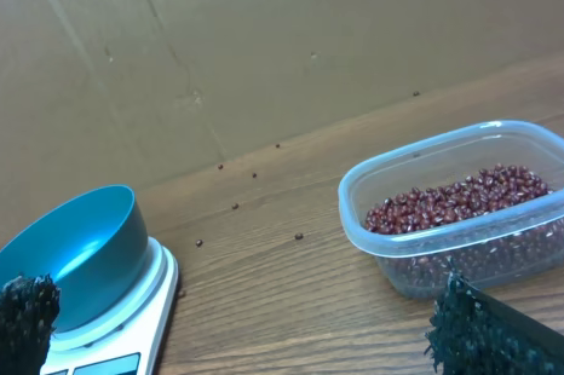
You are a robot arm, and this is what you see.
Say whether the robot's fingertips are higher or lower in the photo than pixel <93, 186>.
lower
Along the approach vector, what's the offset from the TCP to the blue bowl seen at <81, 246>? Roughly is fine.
30 centimeters
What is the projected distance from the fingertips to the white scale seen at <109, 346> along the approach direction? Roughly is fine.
17 centimeters
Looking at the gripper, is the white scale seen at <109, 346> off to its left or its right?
left
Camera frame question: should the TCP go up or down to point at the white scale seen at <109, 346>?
down
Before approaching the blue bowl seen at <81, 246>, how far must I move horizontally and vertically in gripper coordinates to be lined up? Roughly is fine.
left: 20 centimeters; down: 22 centimeters
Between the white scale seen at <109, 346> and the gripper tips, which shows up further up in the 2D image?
the gripper tips
